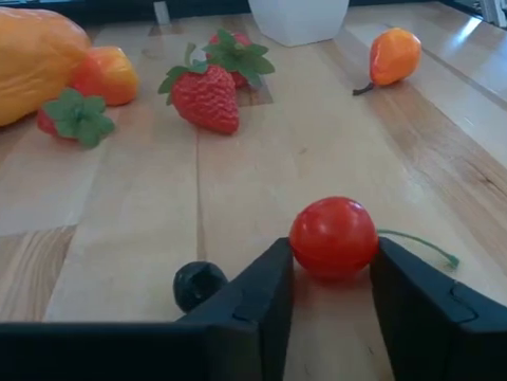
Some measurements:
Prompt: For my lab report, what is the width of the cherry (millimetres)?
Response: 24 millimetres.

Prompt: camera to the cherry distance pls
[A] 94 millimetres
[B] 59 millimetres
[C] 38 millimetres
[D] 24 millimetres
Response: [A] 94 millimetres

